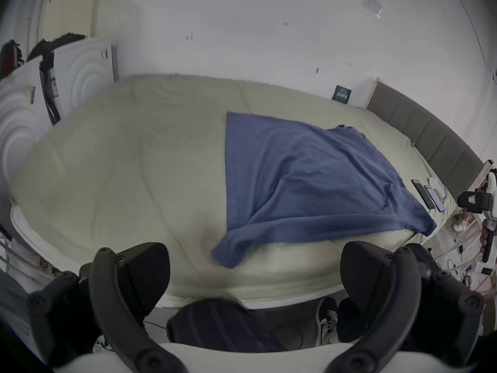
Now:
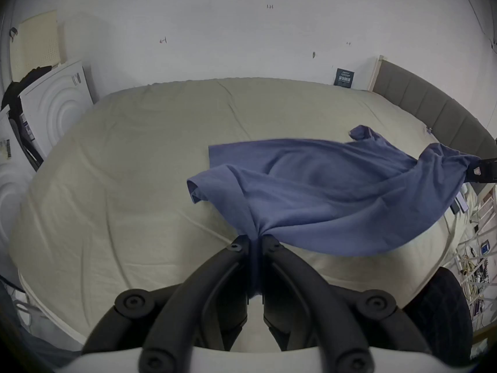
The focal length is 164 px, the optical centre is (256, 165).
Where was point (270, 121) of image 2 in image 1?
[274, 115]
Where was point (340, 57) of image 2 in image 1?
[340, 75]
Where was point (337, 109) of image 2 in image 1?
[330, 117]
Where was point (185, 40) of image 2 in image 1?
[208, 40]
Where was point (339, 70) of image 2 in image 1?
[337, 86]
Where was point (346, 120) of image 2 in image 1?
[336, 125]
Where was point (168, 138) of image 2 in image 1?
[195, 114]
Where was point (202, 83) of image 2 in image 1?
[219, 80]
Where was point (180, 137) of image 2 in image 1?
[205, 114]
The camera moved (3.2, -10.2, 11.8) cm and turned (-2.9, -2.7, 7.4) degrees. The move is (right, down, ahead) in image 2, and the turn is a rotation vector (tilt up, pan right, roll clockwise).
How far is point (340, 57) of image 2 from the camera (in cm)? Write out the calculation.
Same point in image 1: (340, 75)
Lens distortion: too large to triangulate
Depth by eye ≈ 94.0 cm
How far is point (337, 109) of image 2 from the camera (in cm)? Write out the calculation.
Same point in image 1: (330, 117)
Lens distortion: too large to triangulate
Depth by eye ≈ 63.4 cm
